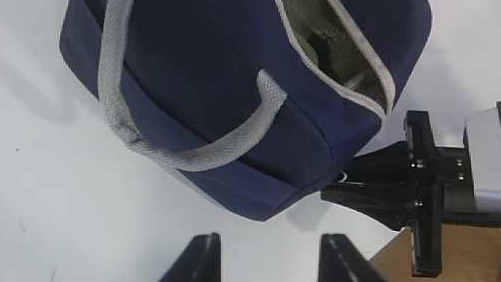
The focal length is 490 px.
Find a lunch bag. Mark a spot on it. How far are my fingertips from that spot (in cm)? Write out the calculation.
Where the fingertips would meet: pixel (271, 270), depth ≈ 12.0 cm
Lunch bag: pixel (213, 36), depth ≈ 27.9 cm
Ahead = object depth - fingertip depth = 27.9 - 12.0 = 15.9 cm
Right of the fingertips ≈ -3.0 cm
Down from the fingertips ≈ -9.1 cm
Total distance = √(ahead² + right² + down²) = √(15.9² + (-3.0)² + (-9.1)²) = 18.6 cm
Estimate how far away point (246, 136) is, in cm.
29.6
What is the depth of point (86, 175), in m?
0.42
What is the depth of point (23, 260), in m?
0.39
